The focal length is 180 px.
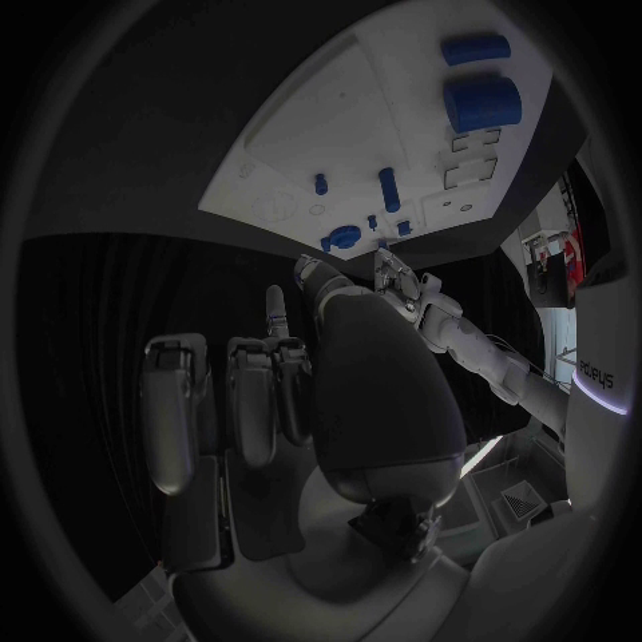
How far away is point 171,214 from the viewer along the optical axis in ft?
0.58

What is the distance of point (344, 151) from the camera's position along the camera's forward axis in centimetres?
13.4

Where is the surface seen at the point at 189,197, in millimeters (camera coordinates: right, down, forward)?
(-154, -119, 164)

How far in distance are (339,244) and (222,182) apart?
0.23m

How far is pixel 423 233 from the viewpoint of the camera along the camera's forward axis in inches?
13.94

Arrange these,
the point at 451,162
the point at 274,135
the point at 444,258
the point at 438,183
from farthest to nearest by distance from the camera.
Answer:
1. the point at 444,258
2. the point at 438,183
3. the point at 451,162
4. the point at 274,135

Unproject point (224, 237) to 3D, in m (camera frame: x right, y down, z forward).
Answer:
(-0.159, -0.114, 0.270)

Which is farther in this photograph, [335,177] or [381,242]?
[381,242]

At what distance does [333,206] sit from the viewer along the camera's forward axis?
240 millimetres

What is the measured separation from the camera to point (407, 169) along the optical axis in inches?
6.23

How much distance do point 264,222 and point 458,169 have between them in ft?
0.87

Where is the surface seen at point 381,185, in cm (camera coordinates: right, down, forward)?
(6.9, -11.5, 16.2)

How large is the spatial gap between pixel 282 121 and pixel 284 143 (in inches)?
0.78

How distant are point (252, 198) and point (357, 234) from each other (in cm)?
20.0

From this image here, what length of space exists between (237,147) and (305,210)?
5.19 inches

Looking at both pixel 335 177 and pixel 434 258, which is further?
pixel 434 258

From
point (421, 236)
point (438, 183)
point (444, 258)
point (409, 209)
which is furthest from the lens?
point (444, 258)

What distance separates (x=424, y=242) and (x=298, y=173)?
41.8cm

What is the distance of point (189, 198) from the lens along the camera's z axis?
16.6cm

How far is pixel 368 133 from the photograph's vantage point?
4.53 inches

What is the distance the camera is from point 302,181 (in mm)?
165

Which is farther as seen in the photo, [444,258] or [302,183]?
[444,258]

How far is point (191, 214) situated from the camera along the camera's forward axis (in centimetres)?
19.3
